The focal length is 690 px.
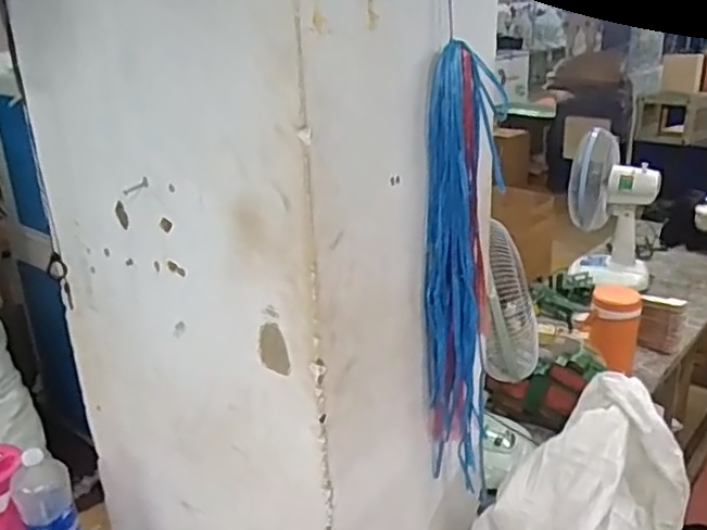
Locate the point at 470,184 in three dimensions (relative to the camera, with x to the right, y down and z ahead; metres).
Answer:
(0.168, -0.116, 0.990)

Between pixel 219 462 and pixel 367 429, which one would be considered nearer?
pixel 367 429

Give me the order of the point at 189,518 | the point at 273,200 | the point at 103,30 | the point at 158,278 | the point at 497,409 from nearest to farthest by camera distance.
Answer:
1. the point at 273,200
2. the point at 103,30
3. the point at 158,278
4. the point at 189,518
5. the point at 497,409

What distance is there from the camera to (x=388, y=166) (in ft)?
2.976

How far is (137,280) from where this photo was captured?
107.9 cm

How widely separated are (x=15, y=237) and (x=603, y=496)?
2.387m

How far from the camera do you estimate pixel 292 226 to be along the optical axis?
819 millimetres

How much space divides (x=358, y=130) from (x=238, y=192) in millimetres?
167

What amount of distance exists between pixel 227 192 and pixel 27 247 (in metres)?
2.102

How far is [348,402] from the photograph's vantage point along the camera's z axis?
37.21 inches

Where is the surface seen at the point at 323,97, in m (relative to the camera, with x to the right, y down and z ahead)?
(-0.034, -0.188, 0.773)

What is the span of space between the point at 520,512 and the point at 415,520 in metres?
0.185

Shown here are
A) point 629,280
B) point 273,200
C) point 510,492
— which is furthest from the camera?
point 629,280

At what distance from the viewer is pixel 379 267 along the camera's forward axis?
0.945 meters

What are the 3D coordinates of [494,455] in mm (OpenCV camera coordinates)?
(306, 413, 1496)

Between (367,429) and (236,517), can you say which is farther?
(236,517)

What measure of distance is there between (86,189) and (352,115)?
0.494 meters

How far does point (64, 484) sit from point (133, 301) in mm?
349

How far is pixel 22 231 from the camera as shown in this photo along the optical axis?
8.664 feet

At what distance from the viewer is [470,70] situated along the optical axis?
92.4 cm

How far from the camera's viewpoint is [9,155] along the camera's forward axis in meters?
2.293

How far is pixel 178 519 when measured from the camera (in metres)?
1.328

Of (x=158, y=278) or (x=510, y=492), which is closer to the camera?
(x=158, y=278)
